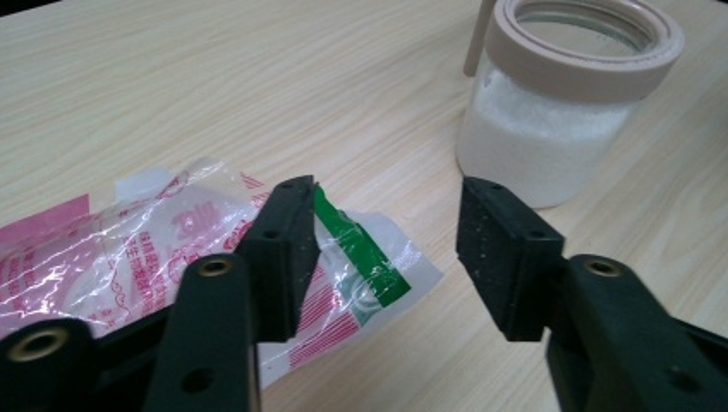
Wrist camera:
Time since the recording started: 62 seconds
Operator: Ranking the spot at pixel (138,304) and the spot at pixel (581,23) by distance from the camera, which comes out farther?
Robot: I think the spot at pixel (581,23).
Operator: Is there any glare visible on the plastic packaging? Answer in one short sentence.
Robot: Yes, the shiny plastic reflects some light.
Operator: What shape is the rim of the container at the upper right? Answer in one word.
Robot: Round
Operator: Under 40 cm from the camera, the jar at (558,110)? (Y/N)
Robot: Y
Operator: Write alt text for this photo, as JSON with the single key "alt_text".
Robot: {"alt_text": "A black two-fingered gripper above a light wood-grain table with a crumpled plastic bag and a clear jar of white contents."}
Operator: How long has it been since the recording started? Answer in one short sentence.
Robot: It has been 62 seconds since the recording started.
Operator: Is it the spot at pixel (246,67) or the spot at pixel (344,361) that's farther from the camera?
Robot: I think the spot at pixel (246,67).
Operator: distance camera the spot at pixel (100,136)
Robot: It's roughly 25.4 cm from the lens.
